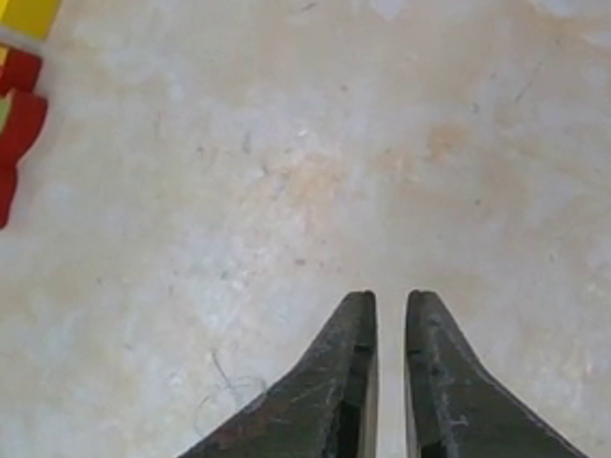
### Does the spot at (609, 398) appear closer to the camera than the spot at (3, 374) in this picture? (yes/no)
yes

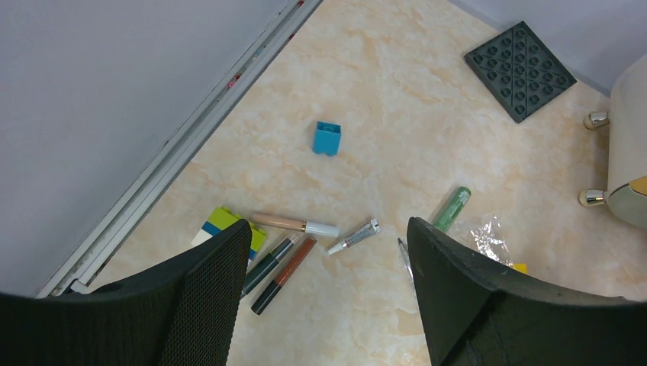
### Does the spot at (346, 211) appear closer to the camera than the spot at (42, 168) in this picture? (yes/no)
no

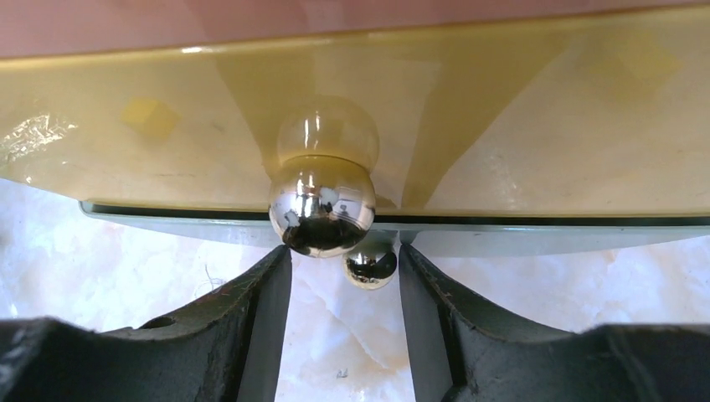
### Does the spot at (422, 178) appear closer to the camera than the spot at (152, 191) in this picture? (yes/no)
yes

